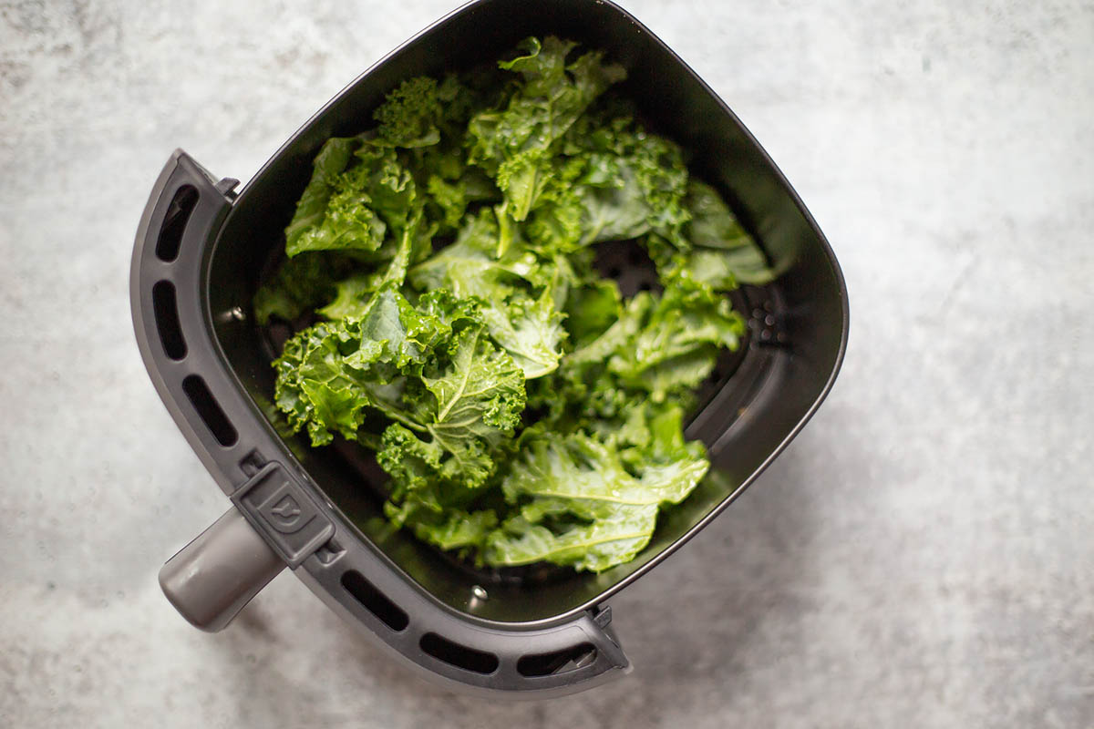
Query: What is the depth value of the handle grip at (x=219, y=571) in meters? Number only.
Result: 0.372
Query: Find the distance between the curly kale leaf at (x=594, y=494) and the camera. Measure in meters. Number only.
Result: 0.425
Query: Distance of the vent slot on basket at (x=459, y=653) from the lens in meters? Number only.
Result: 0.402
Query: What distance separates the basket release button at (x=283, y=514) from the camera in meters? Number only.
Result: 0.377
Query: Work out whether point (x=749, y=282) or point (x=423, y=336) is the more distant one.
Result: point (x=749, y=282)
Query: For this image, determine the depth of point (x=132, y=394). Measure in meters. Number only.
Result: 0.474
